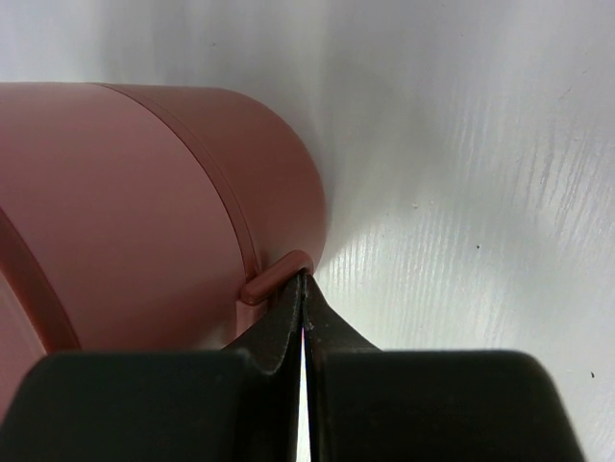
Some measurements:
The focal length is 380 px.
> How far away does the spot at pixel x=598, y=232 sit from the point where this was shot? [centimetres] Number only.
16.9
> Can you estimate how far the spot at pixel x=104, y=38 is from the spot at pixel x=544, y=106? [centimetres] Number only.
26.8
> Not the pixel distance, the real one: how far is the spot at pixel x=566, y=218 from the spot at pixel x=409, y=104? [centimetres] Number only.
9.0
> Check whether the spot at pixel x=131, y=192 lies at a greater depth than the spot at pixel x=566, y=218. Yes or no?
no
